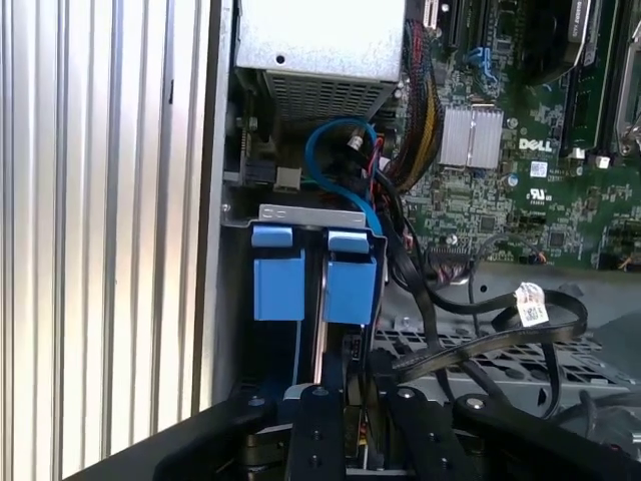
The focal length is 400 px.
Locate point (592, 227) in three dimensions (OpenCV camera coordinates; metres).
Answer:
(0.214, -0.014, 0.310)

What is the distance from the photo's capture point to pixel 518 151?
0.980ft

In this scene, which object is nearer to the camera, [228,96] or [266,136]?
[228,96]

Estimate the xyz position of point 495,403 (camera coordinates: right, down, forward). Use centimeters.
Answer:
(4.7, 4.3, 10.7)

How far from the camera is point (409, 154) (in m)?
0.23

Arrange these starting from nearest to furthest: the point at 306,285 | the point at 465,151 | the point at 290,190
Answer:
the point at 306,285 → the point at 290,190 → the point at 465,151

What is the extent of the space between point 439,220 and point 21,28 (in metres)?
0.34

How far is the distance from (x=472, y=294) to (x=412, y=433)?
250mm

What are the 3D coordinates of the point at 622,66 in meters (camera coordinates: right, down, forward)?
(0.224, -0.133, 0.292)

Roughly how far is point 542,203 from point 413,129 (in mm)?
152

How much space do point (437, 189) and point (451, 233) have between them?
36 millimetres

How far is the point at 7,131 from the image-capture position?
0.979ft

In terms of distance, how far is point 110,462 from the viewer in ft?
0.27

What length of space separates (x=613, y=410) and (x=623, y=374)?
0.08 meters

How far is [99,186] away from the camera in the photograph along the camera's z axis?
307mm

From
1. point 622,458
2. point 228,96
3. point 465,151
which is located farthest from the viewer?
point 465,151

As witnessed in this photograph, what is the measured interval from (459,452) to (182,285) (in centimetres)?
27.6

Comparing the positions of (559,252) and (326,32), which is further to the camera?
(559,252)

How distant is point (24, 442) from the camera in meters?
0.33

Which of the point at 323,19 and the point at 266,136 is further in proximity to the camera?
the point at 266,136

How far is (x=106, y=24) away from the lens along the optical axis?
0.29m

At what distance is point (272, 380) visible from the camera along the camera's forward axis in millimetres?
250

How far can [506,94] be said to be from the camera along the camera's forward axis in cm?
29.3
